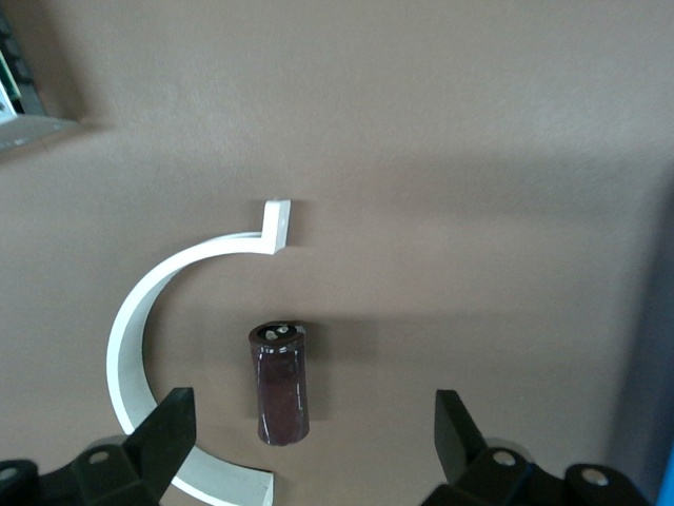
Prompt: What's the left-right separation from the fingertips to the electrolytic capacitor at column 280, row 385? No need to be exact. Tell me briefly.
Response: Should be 2 centimetres to the left.

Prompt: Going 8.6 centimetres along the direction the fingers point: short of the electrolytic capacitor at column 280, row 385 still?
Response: no

